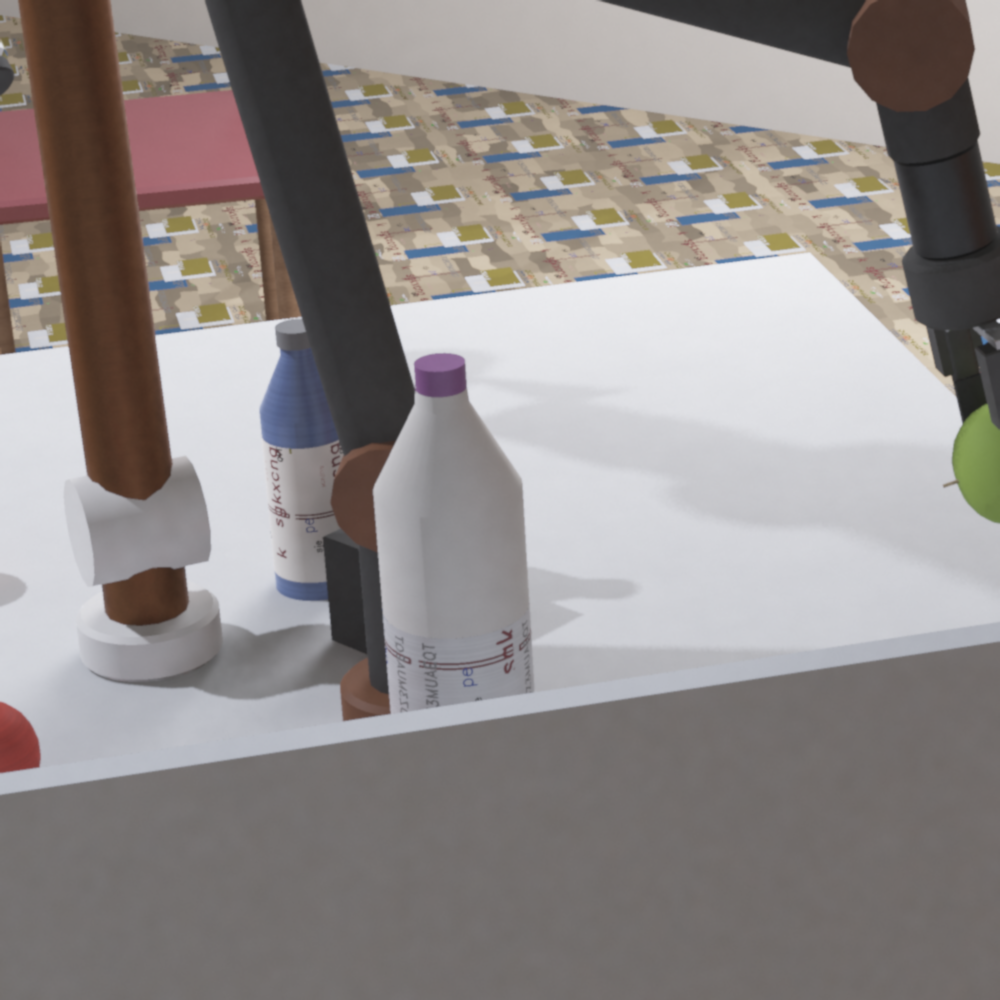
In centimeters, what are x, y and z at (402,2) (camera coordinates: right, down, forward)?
(-19.1, -97.5, 556.1)

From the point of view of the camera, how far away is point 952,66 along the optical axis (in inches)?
63.85

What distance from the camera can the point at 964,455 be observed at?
1752 mm

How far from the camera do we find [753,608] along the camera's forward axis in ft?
6.623

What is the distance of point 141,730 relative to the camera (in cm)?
190.2

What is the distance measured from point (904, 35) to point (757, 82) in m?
3.557

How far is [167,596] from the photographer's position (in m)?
1.966

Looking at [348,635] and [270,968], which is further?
[348,635]

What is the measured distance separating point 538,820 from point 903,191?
0.506 m

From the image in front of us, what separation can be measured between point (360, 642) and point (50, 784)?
26.52 inches

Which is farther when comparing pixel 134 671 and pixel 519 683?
pixel 134 671

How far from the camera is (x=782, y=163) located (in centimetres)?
496.3

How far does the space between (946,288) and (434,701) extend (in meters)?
0.391

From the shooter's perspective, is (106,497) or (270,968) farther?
(106,497)

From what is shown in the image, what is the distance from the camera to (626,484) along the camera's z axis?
2230mm

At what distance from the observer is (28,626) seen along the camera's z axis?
205.6cm

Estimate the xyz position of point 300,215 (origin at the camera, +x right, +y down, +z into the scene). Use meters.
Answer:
(-0.121, -0.173, 1.722)
